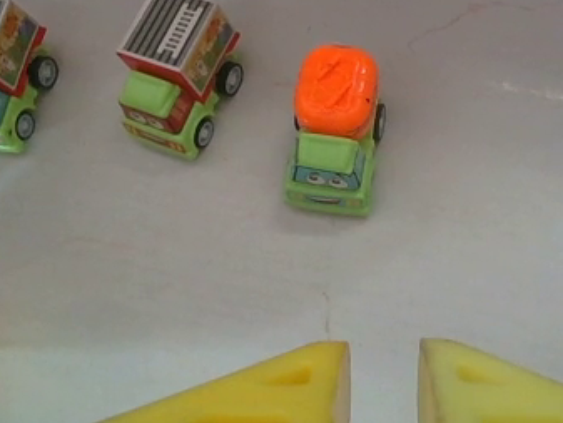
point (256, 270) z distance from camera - 22.9 cm
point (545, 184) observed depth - 21.0 cm
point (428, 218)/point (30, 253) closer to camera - point (428, 218)
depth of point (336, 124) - 20.1 cm
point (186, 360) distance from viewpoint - 22.7 cm
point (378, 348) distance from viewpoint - 21.1 cm
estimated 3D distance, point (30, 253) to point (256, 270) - 8.5 cm
